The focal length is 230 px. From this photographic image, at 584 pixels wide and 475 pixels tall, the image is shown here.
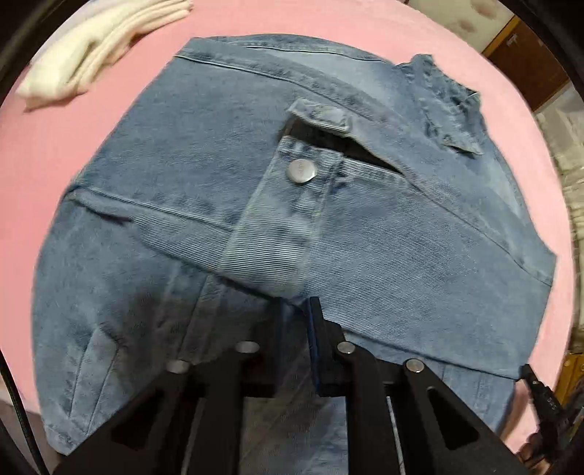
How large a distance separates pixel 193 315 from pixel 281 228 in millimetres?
67

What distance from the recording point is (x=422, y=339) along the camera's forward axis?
122 mm

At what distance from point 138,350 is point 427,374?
0.478ft

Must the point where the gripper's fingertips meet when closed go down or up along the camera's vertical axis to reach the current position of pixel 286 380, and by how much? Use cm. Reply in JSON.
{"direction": "down", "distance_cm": 4.0}

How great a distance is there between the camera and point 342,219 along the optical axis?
0.129m

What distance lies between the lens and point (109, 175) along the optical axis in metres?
0.115

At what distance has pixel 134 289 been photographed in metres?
0.107

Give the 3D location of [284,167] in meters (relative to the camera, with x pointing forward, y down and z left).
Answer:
(0.133, -0.048, 0.004)

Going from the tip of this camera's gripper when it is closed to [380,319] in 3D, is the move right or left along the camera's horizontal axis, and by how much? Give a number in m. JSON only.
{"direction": "right", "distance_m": 0.053}

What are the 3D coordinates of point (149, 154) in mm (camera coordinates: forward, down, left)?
(123, -62, 97)

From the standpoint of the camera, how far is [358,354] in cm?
7.5

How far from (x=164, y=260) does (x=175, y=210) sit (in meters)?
0.029

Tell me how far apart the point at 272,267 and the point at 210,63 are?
193 millimetres

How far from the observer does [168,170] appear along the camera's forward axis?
0.402 feet

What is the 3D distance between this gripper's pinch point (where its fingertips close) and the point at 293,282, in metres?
0.020

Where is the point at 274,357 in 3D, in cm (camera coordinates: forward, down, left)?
(7.6, 4.1, 0.6)

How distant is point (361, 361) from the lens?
0.233 feet

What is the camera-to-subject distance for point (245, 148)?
0.439ft

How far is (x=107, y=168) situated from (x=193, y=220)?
9.0cm

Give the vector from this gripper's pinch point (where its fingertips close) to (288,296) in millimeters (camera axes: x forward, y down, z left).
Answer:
(-13, -8, 1)

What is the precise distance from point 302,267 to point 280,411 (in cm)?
8.6

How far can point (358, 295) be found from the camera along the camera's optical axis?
0.121 metres
